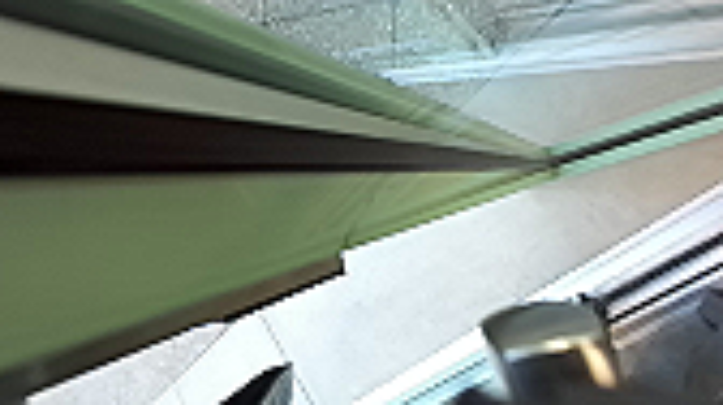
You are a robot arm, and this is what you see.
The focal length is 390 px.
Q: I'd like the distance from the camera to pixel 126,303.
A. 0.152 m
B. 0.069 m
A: A.
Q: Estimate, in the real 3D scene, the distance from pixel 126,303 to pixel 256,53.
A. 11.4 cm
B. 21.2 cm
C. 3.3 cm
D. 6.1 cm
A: A.
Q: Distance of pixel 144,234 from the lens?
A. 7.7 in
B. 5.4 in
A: B.
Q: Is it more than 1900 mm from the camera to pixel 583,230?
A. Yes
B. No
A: B.
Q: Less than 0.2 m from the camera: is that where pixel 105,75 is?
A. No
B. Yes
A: B.
